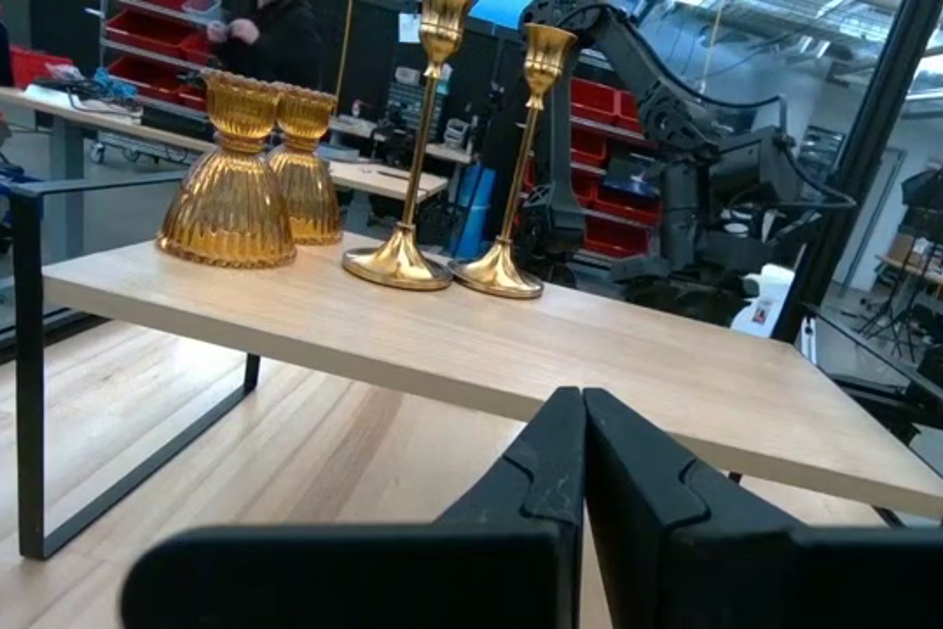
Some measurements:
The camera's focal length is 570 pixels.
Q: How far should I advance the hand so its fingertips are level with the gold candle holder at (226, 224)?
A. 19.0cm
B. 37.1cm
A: A
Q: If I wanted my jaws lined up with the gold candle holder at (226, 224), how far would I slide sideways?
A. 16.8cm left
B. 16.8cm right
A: A
